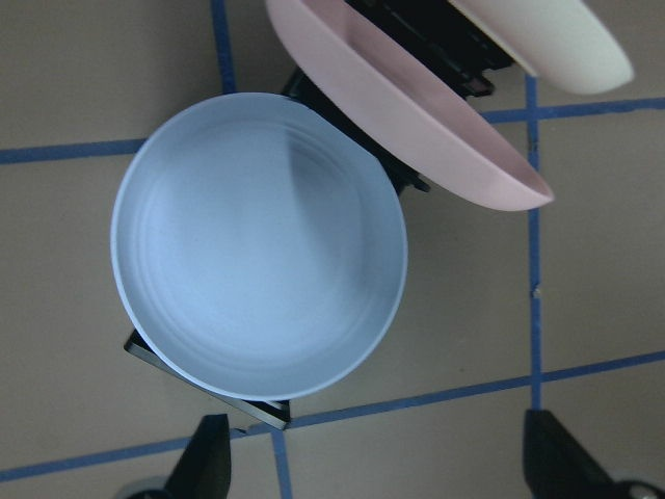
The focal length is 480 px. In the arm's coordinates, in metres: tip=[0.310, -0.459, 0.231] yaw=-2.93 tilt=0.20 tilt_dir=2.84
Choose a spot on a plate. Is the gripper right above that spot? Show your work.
Plate: at (260, 234)
Going straight down, the gripper lands at: (304, 273)
Offset right in the picture ~ -0.031 m
Offset up in the picture ~ 0.030 m
Picture right, in the arm's axes = (cos(yaw), sin(yaw)) = (cos(-2.93), sin(-2.93)) = (-0.978, -0.210)
Picture up, in the arm's axes = (-sin(yaw), cos(yaw)) = (0.210, -0.978)
Move = offset right * picture right + offset up * picture up = -0.031 * (-0.978, -0.210) + 0.030 * (0.210, -0.978) = (0.037, -0.023) m
New position = tip + move = (0.310, -0.459) + (0.037, -0.023) = (0.347, -0.482) m
Length of the move = sqrt(0.037**2 + (-0.023)**2) = 0.044 m
Lined up (within 0.02 m)? 0.044 >= 0.02, so no
